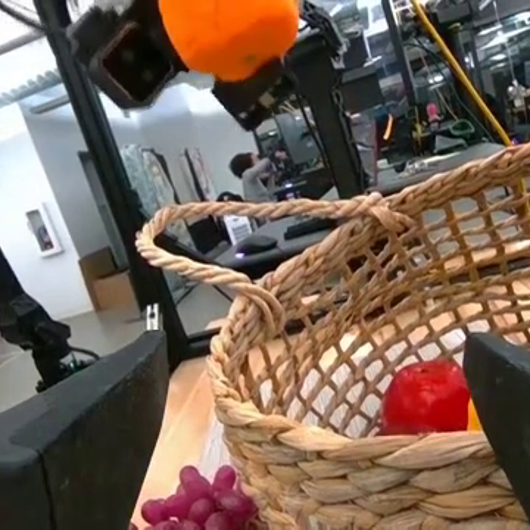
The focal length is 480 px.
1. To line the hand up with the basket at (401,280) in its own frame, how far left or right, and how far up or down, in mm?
To center the basket at (401,280) on the tool axis, the gripper moves 78 mm right and 79 mm down.
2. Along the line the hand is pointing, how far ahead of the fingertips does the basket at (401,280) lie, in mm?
Counting only the direction the gripper points, the basket at (401,280) is ahead of the jaw tips by 238 mm.
